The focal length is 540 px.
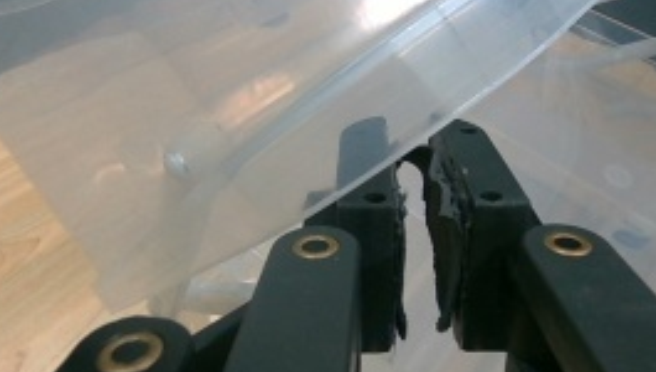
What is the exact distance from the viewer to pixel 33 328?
1.022 feet

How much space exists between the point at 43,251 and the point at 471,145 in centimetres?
32.2

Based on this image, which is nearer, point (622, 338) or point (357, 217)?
point (622, 338)

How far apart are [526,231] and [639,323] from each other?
0.080ft

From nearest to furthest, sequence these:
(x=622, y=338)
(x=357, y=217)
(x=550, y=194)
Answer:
(x=622, y=338), (x=357, y=217), (x=550, y=194)

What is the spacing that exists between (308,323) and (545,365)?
0.04 metres

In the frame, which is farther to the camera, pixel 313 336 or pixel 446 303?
pixel 446 303

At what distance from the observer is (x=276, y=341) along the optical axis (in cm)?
6.0

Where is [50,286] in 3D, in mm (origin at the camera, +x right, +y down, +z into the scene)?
(-163, 59, 329)

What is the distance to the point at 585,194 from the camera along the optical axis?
0.39 meters

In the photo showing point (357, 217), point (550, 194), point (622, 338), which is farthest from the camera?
point (550, 194)

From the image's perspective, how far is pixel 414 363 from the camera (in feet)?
1.02

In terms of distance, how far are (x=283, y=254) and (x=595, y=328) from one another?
0.04 meters

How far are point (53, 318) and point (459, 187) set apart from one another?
297 millimetres

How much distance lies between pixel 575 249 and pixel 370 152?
0.130 feet

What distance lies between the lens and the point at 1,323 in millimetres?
312

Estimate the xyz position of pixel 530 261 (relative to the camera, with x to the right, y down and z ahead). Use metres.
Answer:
(0.028, 0.010, 0.071)

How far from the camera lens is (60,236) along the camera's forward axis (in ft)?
1.16

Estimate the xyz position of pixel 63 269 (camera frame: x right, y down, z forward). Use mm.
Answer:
(-160, 50, 338)

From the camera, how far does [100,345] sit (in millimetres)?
62

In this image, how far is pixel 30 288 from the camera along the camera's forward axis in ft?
1.07

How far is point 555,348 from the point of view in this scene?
0.06 metres
